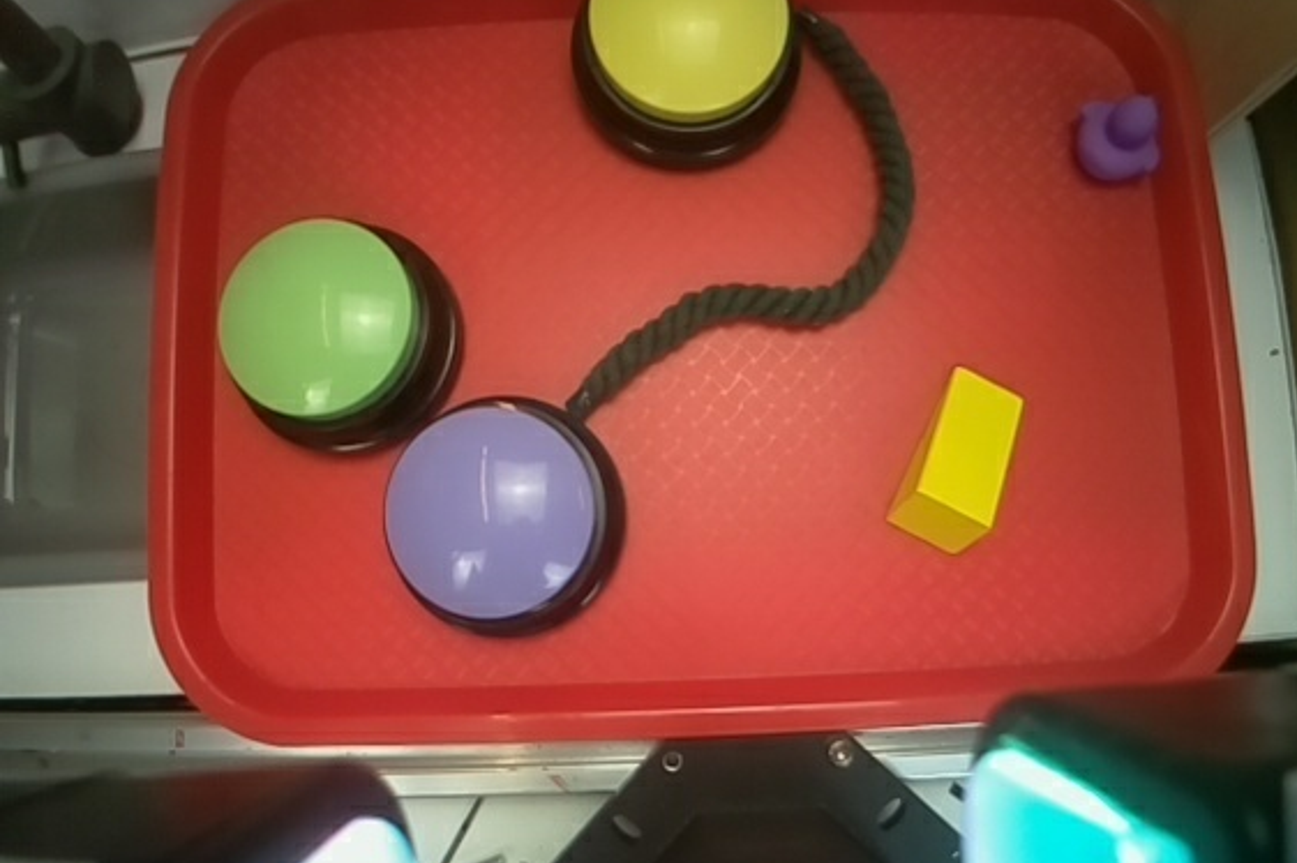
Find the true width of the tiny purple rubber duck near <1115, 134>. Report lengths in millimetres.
31 mm
